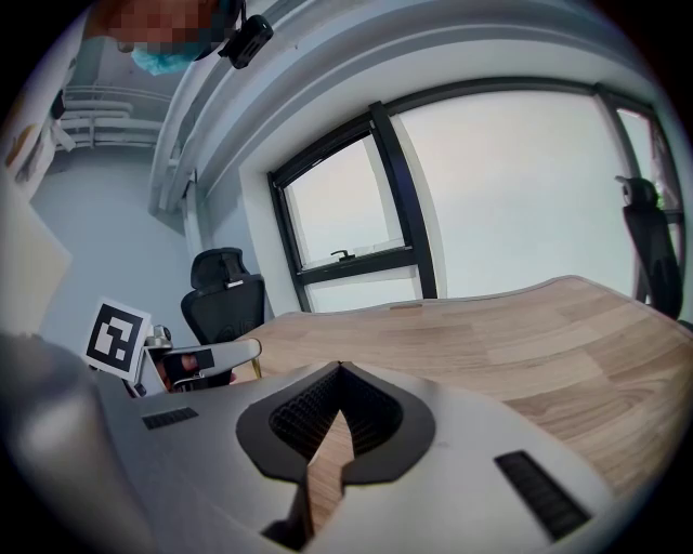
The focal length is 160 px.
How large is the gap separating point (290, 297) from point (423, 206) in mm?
994

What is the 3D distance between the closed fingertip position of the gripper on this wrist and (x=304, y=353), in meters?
0.353

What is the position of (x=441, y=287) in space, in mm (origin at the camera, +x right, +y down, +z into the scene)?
(497, 44, 784)

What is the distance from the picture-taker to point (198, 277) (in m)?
0.580

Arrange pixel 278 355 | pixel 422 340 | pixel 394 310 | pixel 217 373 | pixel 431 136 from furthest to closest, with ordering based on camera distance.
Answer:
pixel 431 136 → pixel 394 310 → pixel 278 355 → pixel 422 340 → pixel 217 373

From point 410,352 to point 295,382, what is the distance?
298mm

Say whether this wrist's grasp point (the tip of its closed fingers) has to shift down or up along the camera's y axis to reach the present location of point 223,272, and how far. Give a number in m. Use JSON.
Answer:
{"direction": "up", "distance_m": 0.085}

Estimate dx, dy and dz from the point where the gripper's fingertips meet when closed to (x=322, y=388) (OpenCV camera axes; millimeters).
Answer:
(-7, 11, -22)

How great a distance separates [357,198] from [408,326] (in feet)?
2.559

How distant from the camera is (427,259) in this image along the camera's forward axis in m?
0.733

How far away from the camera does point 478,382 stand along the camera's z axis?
0.180 m

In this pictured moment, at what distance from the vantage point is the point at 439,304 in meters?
0.485

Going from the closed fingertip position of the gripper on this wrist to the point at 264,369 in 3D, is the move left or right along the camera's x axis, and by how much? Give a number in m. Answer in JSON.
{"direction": "left", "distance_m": 0.201}

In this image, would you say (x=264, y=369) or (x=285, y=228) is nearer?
(x=264, y=369)

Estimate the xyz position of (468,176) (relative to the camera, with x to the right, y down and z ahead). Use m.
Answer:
(0.603, -0.503, 0.619)

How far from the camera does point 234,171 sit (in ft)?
2.975

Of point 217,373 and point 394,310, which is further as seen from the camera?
point 394,310

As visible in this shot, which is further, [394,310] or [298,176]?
[298,176]

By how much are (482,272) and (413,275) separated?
367 mm

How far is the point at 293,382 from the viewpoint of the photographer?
7.7 centimetres

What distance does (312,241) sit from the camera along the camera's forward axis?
1127 mm

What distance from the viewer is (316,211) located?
1.050 meters

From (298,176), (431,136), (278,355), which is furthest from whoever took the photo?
(298,176)

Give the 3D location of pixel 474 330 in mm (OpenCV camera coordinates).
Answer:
(283, 114, 297)

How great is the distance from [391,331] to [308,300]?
888 millimetres

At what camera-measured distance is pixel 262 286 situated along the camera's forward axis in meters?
0.914

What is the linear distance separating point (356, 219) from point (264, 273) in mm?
655
